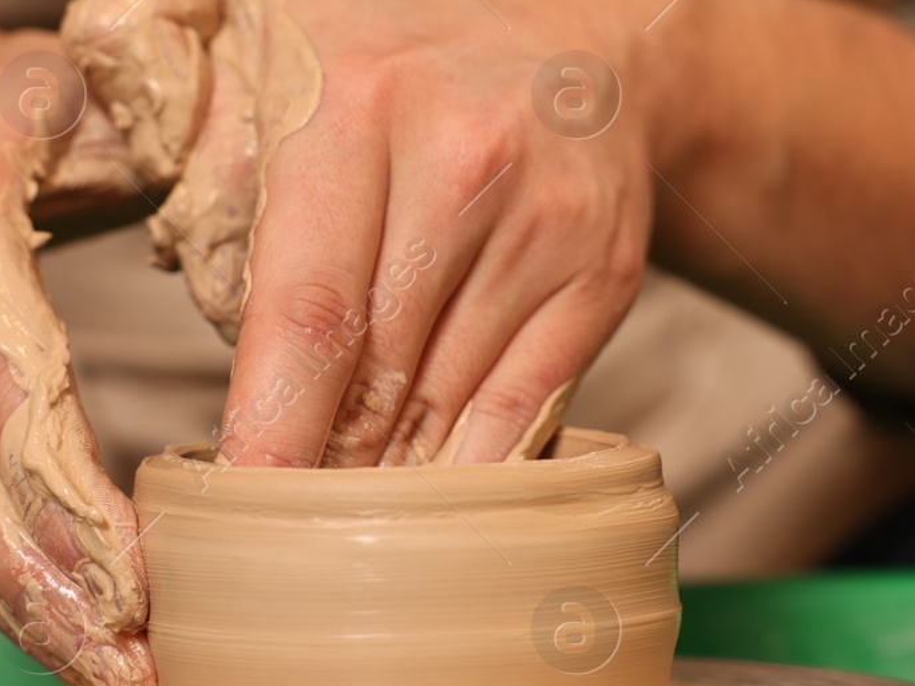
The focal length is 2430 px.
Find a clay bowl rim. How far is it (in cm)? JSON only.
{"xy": [387, 494], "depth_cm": 58.0}
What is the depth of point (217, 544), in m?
0.592
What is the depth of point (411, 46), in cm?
64.7
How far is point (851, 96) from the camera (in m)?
0.808
